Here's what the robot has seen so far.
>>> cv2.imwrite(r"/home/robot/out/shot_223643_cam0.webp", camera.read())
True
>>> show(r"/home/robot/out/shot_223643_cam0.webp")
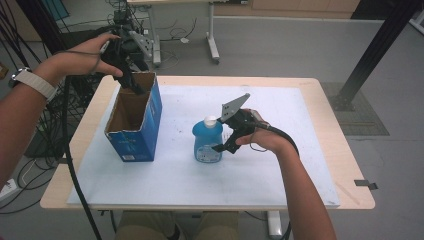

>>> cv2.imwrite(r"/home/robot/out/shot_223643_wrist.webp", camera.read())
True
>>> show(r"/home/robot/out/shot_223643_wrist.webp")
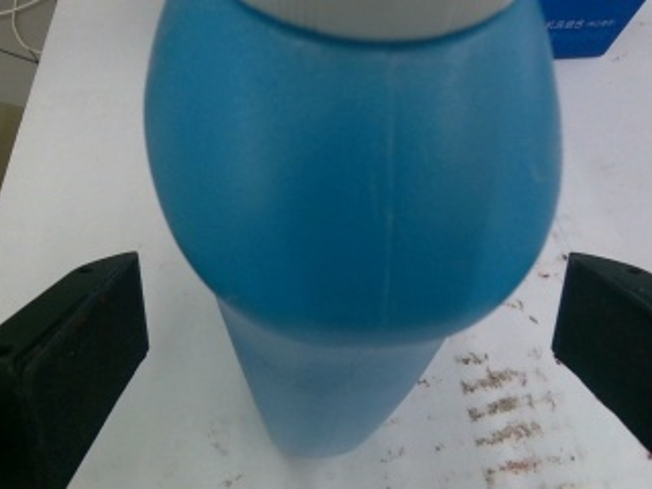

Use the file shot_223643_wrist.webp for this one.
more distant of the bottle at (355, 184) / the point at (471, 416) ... point at (471, 416)
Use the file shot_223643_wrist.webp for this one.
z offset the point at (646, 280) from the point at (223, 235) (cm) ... 4.0
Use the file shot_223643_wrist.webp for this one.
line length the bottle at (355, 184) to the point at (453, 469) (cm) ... 17.6
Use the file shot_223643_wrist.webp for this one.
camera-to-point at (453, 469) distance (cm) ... 17.9
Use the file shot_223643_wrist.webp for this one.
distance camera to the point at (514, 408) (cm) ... 19.3
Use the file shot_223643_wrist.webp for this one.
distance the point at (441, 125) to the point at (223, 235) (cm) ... 2.2
